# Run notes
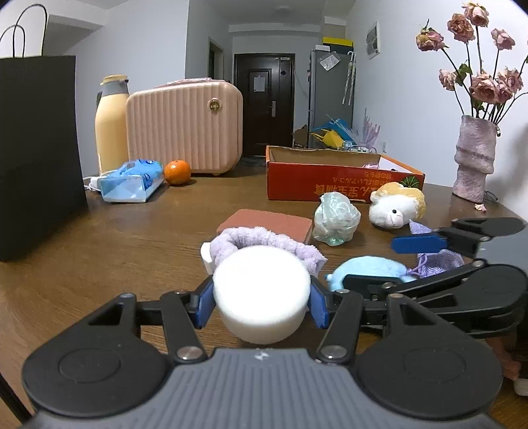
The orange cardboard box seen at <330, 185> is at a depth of 43.8 centimetres.
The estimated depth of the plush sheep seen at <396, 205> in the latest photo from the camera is 33.4 centimetres.
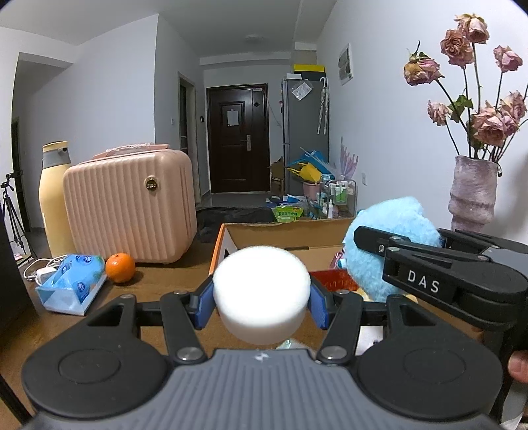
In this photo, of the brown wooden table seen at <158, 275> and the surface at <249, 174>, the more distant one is the surface at <249, 174>.
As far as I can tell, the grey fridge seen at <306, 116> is 278.1 centimetres from the camera.
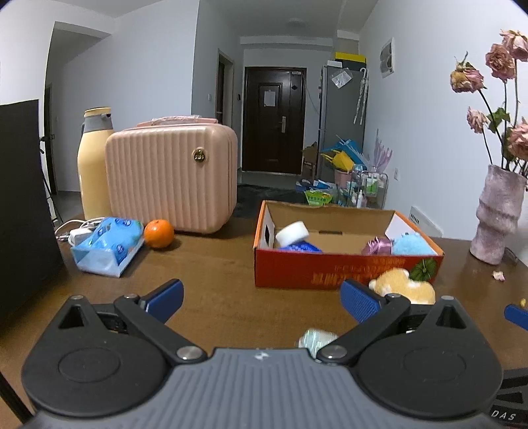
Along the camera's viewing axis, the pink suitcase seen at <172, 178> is 48.4 centimetres out.
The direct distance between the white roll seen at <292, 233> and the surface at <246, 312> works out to 18.0 centimetres.
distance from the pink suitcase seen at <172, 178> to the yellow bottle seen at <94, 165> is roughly 25.1 centimetres
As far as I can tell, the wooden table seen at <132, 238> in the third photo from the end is 31.4 centimetres from the camera.
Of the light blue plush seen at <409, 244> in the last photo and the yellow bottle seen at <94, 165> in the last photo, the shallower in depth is the light blue plush.
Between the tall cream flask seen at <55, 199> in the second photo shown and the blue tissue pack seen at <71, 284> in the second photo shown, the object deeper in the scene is the tall cream flask.
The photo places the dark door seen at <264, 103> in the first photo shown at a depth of 446.7 centimetres.
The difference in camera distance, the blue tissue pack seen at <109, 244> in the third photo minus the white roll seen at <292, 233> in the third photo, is -8.7 centimetres.
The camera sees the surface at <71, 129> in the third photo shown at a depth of 274.9 centimetres.
